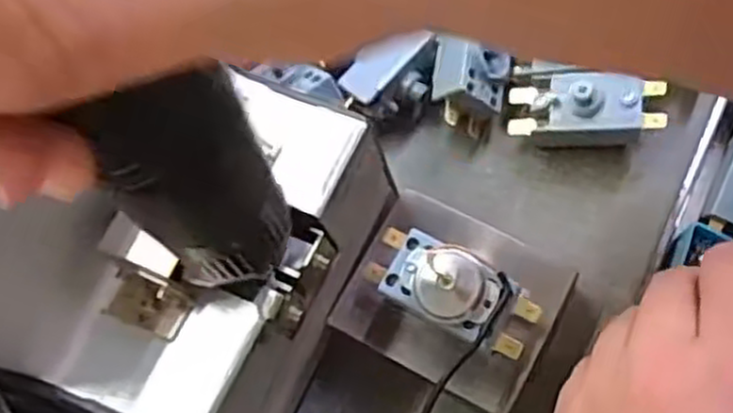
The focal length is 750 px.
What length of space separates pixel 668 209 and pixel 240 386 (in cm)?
19.5

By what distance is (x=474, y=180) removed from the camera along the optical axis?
1.099 feet

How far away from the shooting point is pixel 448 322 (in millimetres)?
274

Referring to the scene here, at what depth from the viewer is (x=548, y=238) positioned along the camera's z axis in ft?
1.067

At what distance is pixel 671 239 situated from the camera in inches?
12.54

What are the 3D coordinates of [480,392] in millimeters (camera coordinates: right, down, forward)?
(44, 71, 281)

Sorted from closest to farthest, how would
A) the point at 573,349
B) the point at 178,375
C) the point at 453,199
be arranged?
the point at 178,375 → the point at 573,349 → the point at 453,199

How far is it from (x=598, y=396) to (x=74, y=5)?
16.5 cm

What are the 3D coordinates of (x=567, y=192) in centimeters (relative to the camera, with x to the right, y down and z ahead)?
(9.1, -0.6, 32.9)

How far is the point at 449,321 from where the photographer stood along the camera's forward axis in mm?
273

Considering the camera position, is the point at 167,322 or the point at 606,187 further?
the point at 606,187

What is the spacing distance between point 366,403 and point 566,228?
0.115 meters

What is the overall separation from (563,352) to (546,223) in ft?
0.192

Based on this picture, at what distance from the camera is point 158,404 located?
0.245m

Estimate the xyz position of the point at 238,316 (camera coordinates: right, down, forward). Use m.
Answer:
(-0.041, 0.036, 0.250)

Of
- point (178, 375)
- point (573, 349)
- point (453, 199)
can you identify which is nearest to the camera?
point (178, 375)

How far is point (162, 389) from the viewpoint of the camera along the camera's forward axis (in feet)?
0.809

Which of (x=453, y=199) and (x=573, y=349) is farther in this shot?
(x=453, y=199)

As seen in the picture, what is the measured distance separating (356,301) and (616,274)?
11.2 centimetres

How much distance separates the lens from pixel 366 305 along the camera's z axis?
0.300 m

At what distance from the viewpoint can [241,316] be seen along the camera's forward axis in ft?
0.820

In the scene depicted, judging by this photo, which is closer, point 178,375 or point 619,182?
point 178,375

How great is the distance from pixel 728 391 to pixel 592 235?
6.04 inches
